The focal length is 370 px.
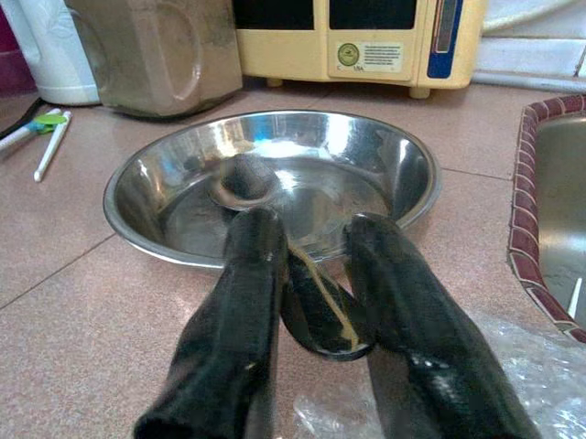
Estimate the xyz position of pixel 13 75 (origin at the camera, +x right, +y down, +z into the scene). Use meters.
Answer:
(-0.325, -0.167, 0.426)

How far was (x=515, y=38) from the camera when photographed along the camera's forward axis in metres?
0.39

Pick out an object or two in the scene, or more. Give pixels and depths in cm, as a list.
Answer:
- small dark spoon (320, 316): 8.1 cm
- steel bowl (274, 178): 22.6 cm

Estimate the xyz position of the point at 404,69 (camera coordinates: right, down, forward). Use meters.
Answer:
(0.092, -0.127, 0.310)

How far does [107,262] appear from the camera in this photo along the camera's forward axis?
18.2 centimetres

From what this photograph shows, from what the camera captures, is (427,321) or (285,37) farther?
(285,37)

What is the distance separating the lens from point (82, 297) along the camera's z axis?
0.535ft

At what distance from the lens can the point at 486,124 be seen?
29.6 cm

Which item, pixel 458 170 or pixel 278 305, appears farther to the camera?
pixel 458 170

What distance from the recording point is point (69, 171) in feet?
0.89

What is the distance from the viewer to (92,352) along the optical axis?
0.14m

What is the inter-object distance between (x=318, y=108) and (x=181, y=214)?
0.19 meters

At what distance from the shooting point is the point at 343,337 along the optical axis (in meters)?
0.07

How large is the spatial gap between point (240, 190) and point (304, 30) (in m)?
0.19

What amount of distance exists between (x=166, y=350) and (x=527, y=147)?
0.27 metres

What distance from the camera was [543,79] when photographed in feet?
1.15

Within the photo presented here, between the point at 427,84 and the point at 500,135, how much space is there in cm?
7.4

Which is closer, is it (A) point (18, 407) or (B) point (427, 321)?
(B) point (427, 321)
